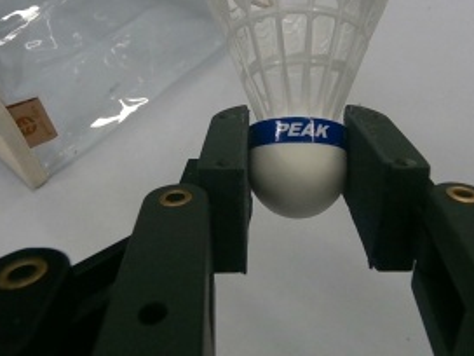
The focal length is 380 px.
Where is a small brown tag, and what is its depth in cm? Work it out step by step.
Pixel: (27, 112)
Endpoints: (22, 102), (42, 141)
Span in pixels = √((42 − 22)² + (141 − 102)²) = 44 px
Physical span ≈ 2.7 cm
Distance = focal length × physical span ÷ span in pixels = 380 × 2.7 ÷ 44 = 23.3 cm
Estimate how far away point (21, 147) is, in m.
0.225
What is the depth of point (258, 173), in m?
0.098
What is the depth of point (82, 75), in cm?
31.3
